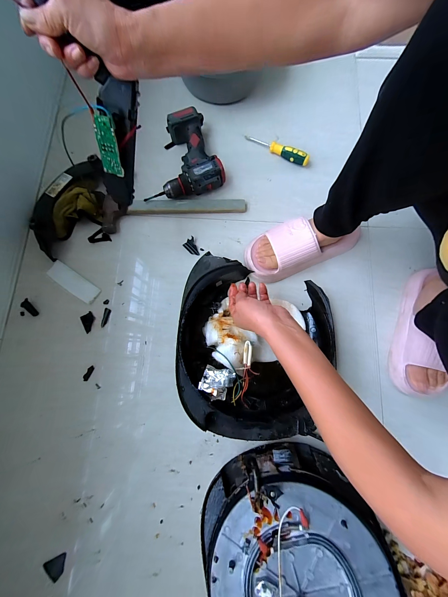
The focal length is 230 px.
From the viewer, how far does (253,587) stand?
13.46 inches

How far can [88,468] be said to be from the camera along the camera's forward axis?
0.44 meters

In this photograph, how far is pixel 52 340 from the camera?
1.635 ft

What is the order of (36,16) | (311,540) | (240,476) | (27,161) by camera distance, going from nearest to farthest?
(36,16) < (311,540) < (240,476) < (27,161)

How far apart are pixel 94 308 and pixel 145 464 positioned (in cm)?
33.6

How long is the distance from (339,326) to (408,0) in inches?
17.84

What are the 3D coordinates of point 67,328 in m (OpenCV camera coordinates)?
(-0.340, 0.066, 0.501)

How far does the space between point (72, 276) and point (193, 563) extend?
611mm

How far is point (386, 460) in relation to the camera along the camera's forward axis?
219 mm

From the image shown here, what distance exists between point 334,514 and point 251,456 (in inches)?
5.72

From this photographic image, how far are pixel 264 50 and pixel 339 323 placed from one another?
465 mm

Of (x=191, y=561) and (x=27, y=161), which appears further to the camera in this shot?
(x=27, y=161)

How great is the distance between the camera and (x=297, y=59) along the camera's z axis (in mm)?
264

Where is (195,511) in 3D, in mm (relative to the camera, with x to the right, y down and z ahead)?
(-54, 403, 437)

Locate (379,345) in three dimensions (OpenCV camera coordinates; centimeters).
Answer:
(33.8, 10.2, 50.3)

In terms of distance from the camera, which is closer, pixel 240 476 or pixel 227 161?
pixel 240 476

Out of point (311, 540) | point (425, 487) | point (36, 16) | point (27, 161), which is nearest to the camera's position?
point (425, 487)

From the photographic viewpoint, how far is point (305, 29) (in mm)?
237

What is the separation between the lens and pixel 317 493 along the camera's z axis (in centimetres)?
37.0

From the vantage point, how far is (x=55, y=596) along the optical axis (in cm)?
40.6

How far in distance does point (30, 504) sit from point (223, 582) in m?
0.38

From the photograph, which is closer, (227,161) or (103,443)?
(103,443)

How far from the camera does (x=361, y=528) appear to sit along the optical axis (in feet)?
1.15
